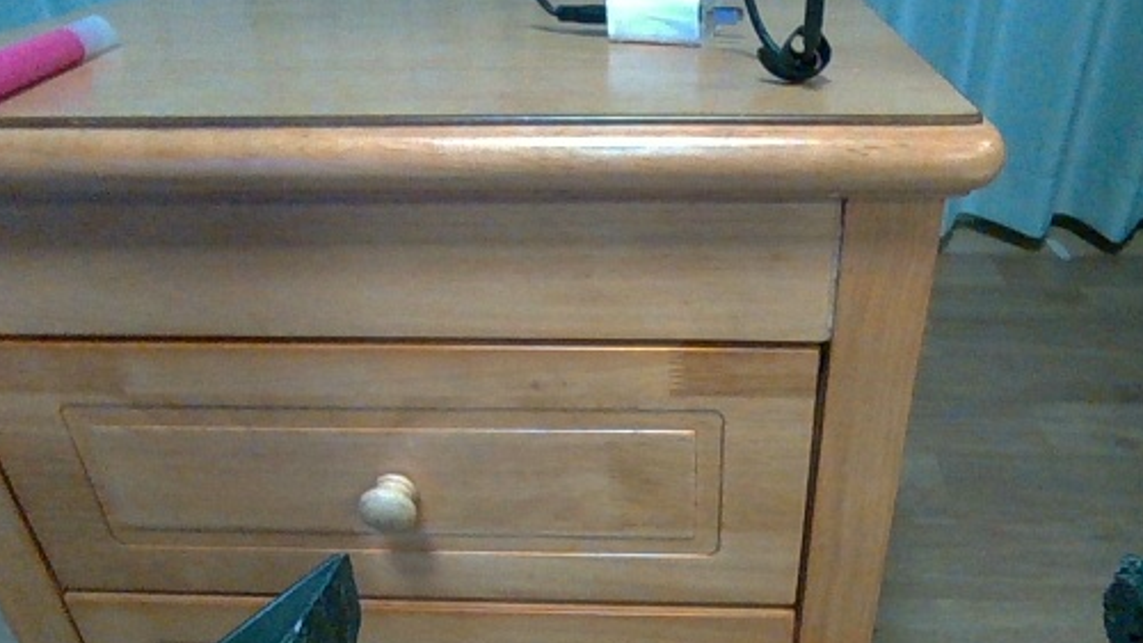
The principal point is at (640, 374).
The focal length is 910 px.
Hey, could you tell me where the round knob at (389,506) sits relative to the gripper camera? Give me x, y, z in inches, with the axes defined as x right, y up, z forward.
(-4.4, -2.3, 16.0)
